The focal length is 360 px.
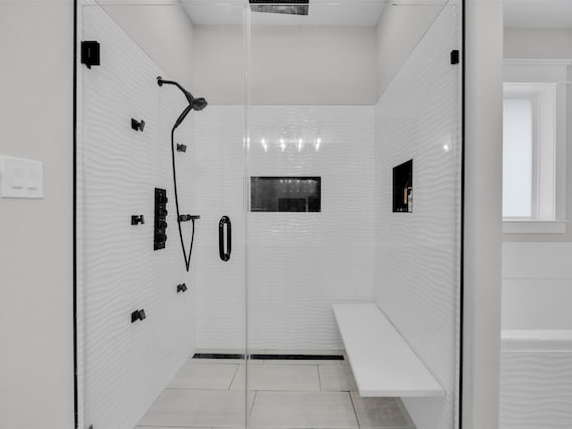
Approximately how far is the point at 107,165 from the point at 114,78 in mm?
389

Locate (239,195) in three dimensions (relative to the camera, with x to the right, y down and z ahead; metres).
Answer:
(-0.22, -0.09, 1.72)

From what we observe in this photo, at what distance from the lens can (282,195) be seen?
1.81 meters

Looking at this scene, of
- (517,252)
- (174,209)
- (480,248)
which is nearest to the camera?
(480,248)

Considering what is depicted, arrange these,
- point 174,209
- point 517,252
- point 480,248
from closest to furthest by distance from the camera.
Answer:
point 480,248 → point 174,209 → point 517,252

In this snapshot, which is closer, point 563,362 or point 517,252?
point 563,362

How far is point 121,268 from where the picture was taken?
1.67 metres

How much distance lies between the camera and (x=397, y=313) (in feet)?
6.21

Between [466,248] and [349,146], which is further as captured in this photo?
[349,146]

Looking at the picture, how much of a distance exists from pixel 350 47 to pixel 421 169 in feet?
2.43

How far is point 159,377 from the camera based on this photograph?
5.68ft

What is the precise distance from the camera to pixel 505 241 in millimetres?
2749

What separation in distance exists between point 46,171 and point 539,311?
3.26m

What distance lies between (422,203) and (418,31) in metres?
0.85

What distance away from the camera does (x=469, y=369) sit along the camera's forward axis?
1.45 meters

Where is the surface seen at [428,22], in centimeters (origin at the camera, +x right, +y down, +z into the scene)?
(67, -90, 166)

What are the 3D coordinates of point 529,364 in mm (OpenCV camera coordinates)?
(1034, 636, 1484)

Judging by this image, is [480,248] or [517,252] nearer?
[480,248]

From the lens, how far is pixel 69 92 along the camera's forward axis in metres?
1.52

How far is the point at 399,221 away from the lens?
182 cm

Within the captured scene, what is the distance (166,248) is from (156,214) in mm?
167

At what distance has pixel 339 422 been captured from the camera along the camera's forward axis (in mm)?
1753

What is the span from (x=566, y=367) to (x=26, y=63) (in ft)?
7.97
